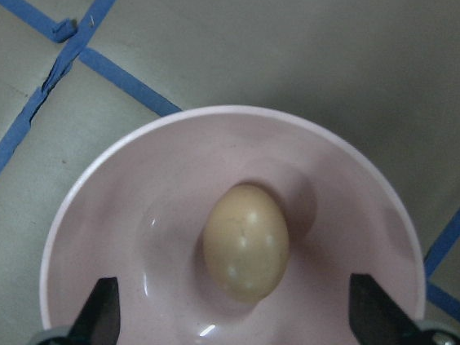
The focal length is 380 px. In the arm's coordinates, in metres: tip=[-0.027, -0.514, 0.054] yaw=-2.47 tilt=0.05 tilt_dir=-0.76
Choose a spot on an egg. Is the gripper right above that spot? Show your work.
Egg: pixel (245, 241)
Spot straight below the gripper: (228, 270)
Offset right in the picture: about 0.008 m
Offset up in the picture: about 0.015 m
Picture right, in the arm's axes = (cos(yaw), sin(yaw)) = (cos(-2.47), sin(-2.47)) = (-0.783, -0.622)
Picture up, in the arm's axes = (-sin(yaw), cos(yaw)) = (0.622, -0.783)
Move = offset right * picture right + offset up * picture up = 0.008 * (-0.783, -0.622) + 0.015 * (0.622, -0.783) = (0.003, -0.017) m
Target = tip + move = (-0.027, -0.514) + (0.003, -0.017) = (-0.024, -0.531) m
Distance to move = sqrt(0.003^2 + (-0.017)^2) = 0.017 m
Lined up (within 0.02 m)? 0.017 < 0.02, so yes
